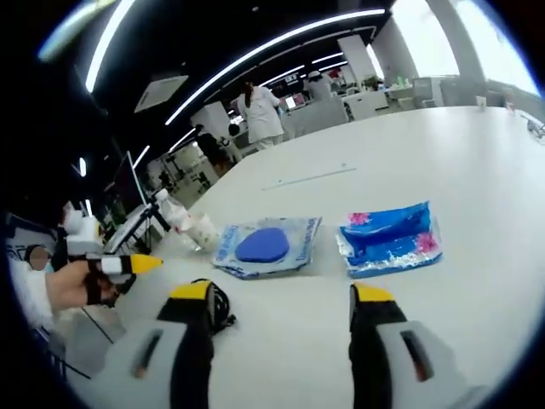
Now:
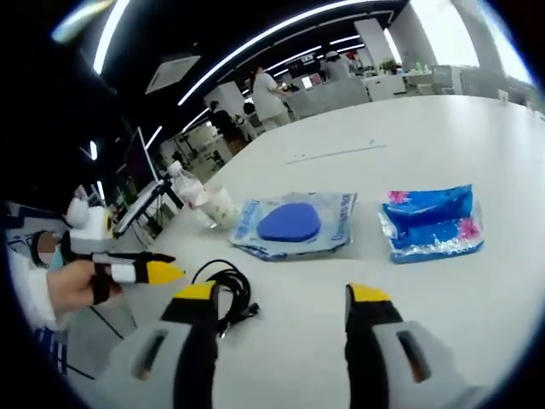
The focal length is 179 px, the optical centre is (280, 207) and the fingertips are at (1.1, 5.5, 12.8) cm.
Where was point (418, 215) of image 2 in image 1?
[373, 235]
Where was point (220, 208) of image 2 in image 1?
[203, 233]
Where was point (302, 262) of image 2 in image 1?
[272, 280]
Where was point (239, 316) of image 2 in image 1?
[220, 326]
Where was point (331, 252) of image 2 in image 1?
[296, 271]
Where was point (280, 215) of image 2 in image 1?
[255, 239]
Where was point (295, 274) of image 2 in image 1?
[267, 290]
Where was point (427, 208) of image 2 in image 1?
[381, 228]
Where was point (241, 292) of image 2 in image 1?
[221, 306]
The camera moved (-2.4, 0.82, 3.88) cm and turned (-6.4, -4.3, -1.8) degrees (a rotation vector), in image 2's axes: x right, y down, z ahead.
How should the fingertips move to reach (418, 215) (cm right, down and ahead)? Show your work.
Same point in image 1: (373, 235)
Lens distortion: too large to triangulate
Depth ≈ 16.0 cm
Right of the camera ≈ 15.8 cm
Down from the camera ≈ 0.9 cm
Offset = (right, down, depth) − fingertips = (15.8, 0.9, 16.0) − (1.1, 5.5, 12.8) = (14.7, -4.6, 3.2) cm
Would the fingertips close on that exact spot? no
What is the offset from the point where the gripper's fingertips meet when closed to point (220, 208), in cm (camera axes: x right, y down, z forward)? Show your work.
Same point in image 1: (203, 233)
Lens distortion: small
With the camera's turn undone = (203, 233) rotated by (6.4, 4.3, 1.8) degrees = (219, 210)
Disparity in y = 210 − 208 = 2 px, too small to triangulate
Depth ≈ 33.9 cm
Right of the camera ≈ -11.7 cm
Down from the camera ≈ 0.2 cm
Offset = (right, down, depth) − fingertips = (-11.7, 0.2, 33.9) − (1.1, 5.5, 12.8) = (-12.8, -5.3, 21.1) cm
Would the fingertips close on that exact spot? no
